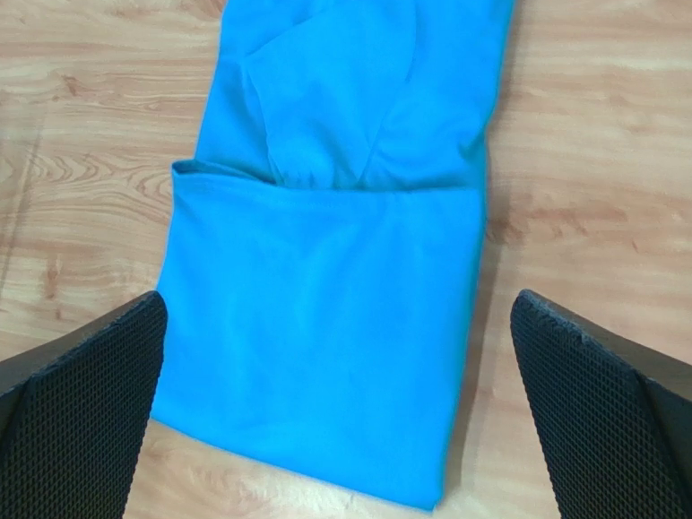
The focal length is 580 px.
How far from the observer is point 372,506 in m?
0.364

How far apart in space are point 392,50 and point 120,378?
1.070 feet

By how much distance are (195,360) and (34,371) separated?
31.6 cm

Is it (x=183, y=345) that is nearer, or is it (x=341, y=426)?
(x=341, y=426)

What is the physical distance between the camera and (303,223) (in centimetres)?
38.3

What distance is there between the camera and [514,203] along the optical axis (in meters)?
0.365

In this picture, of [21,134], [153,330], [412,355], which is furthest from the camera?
[21,134]

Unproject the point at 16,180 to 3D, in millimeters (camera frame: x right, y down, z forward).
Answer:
(-304, -73, 526)

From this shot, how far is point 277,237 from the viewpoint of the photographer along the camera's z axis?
0.392 metres

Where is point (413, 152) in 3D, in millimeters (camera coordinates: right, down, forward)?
(44, -69, 373)

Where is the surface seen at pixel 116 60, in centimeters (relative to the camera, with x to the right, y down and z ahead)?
(-20.6, -17.9, 50.9)

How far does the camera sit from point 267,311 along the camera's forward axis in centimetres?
38.9

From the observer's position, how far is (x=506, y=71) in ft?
1.249

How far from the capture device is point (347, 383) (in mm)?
352

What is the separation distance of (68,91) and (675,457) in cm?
56.6

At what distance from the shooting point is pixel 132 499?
425 millimetres

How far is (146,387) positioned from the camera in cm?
13.7

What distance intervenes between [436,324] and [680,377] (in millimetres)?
250

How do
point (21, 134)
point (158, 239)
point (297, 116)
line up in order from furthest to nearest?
point (21, 134) > point (158, 239) > point (297, 116)

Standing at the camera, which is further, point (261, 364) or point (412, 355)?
point (261, 364)

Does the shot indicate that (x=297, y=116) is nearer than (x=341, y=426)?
No

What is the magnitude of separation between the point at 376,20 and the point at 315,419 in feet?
0.888

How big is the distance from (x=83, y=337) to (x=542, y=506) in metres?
0.299
